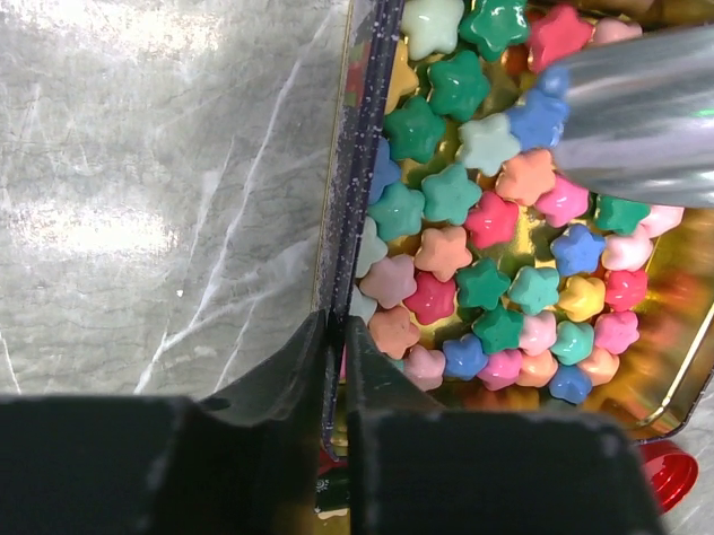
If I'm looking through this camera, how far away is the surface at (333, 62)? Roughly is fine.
Approximately 16 cm
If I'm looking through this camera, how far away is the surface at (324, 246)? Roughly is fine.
Approximately 16 cm
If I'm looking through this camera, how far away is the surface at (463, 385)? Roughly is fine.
Approximately 21 cm
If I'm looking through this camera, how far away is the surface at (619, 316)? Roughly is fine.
Approximately 22 cm
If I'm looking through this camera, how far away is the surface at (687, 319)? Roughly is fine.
Approximately 20 cm
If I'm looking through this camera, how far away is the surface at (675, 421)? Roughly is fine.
Approximately 21 cm
